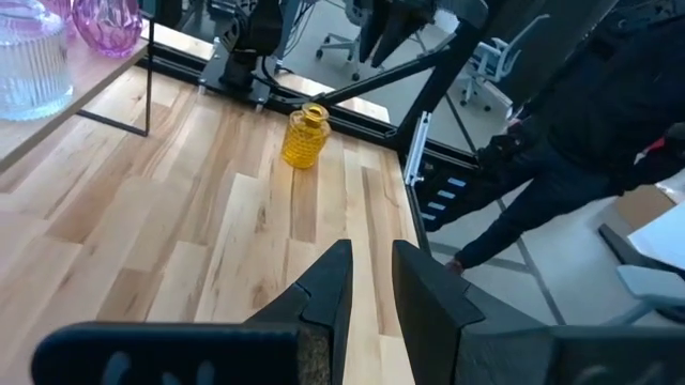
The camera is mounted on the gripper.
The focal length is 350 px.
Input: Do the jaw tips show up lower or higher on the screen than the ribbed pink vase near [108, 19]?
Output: lower
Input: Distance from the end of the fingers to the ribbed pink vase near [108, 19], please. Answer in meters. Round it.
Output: 0.39 m
